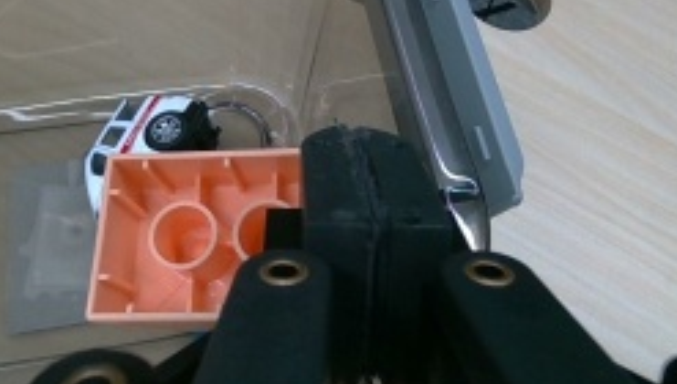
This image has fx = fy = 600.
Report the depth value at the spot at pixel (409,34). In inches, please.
5.7 inches
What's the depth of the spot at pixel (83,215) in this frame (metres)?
0.245 metres
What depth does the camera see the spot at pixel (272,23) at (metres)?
0.241 metres
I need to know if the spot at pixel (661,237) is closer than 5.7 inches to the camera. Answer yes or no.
no
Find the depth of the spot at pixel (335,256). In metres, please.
0.082 metres
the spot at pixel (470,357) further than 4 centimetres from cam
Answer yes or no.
yes
